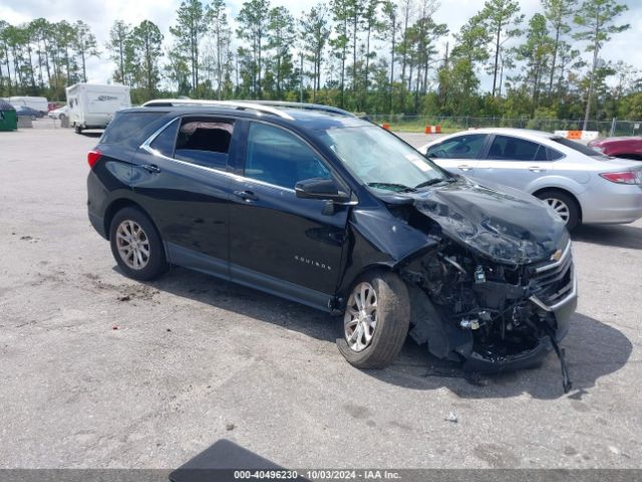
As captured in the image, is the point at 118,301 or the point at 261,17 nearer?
the point at 118,301

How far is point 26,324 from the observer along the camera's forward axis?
4762mm

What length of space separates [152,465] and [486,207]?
2857 millimetres

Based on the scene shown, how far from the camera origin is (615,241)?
8336 mm

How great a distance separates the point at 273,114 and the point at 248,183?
661 mm

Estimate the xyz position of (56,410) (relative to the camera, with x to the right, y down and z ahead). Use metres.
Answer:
(-1.69, 1.08, 3.50)

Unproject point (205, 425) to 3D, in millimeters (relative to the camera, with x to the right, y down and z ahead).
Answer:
(-716, 1138, 3379)

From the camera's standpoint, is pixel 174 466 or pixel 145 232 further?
pixel 145 232

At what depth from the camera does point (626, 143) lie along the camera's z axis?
12219 millimetres

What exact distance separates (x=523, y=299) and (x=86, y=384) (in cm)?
307

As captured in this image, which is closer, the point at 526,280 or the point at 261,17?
the point at 526,280

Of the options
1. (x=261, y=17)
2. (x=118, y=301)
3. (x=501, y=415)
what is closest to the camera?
(x=501, y=415)

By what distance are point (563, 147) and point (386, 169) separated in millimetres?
4742

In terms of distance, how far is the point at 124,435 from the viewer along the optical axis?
10.7 feet

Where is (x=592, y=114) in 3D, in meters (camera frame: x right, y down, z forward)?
(30.59, -14.19, 61.59)

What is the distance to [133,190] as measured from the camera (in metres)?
5.54

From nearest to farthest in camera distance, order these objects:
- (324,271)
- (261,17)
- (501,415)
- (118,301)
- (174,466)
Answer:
1. (174,466)
2. (501,415)
3. (324,271)
4. (118,301)
5. (261,17)

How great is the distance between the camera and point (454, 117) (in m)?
55.2

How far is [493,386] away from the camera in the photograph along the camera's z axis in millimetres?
3934

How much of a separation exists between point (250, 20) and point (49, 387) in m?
81.6

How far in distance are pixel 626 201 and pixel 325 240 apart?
216 inches

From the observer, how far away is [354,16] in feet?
240

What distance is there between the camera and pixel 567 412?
3.62 m
